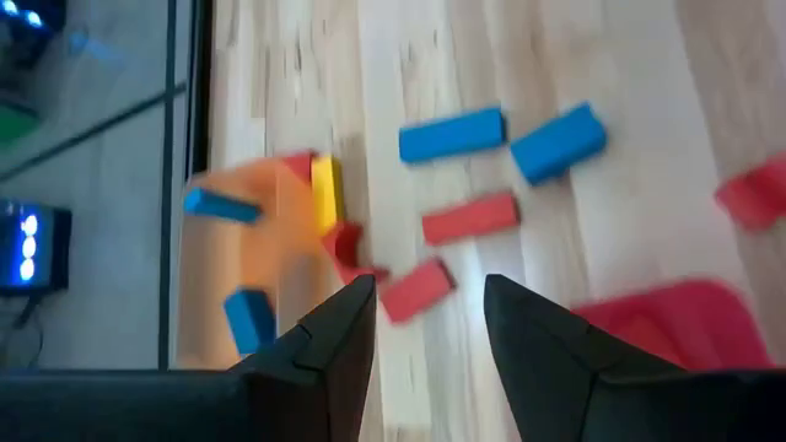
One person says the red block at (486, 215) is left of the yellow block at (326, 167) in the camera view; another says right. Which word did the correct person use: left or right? right
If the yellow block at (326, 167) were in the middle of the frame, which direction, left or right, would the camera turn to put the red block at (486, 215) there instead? right
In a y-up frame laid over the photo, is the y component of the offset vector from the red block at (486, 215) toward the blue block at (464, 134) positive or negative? positive
